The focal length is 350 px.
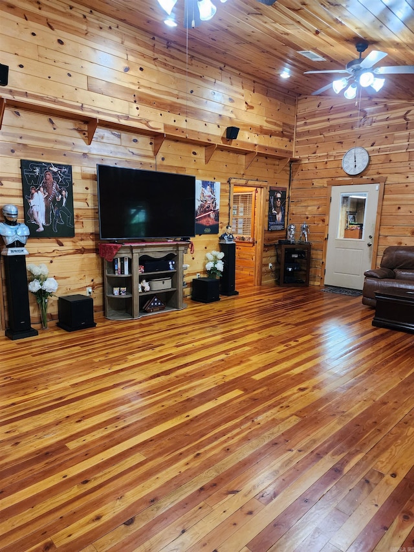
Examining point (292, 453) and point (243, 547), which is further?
point (292, 453)

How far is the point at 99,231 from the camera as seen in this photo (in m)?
4.68

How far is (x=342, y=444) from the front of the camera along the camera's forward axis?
2211mm

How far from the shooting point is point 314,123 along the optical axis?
7.29 metres

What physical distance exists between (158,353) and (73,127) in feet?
9.98

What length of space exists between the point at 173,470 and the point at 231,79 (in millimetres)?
6227

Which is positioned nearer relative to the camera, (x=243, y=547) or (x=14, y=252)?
(x=243, y=547)

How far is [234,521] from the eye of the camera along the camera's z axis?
64.0 inches

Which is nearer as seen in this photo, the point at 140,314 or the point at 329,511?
the point at 329,511

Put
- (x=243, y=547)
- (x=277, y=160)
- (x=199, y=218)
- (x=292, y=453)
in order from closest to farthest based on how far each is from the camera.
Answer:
(x=243, y=547), (x=292, y=453), (x=199, y=218), (x=277, y=160)

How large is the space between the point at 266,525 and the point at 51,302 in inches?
149

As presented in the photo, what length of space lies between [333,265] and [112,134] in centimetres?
494

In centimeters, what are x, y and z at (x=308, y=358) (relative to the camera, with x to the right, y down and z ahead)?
(103, 83, 358)

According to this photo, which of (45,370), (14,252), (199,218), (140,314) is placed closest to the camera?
(45,370)

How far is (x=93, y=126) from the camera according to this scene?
4.45m

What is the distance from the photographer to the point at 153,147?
5.34m

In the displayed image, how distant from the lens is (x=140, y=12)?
434 centimetres

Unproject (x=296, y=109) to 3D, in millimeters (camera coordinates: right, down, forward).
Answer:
(1911, -3560, 7527)

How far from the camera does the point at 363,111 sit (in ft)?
21.6

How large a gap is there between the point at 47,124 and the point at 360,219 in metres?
5.55

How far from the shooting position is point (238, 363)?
135 inches

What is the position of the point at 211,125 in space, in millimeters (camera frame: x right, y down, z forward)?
(82, -2561, 5996)

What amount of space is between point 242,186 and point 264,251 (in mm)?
1466
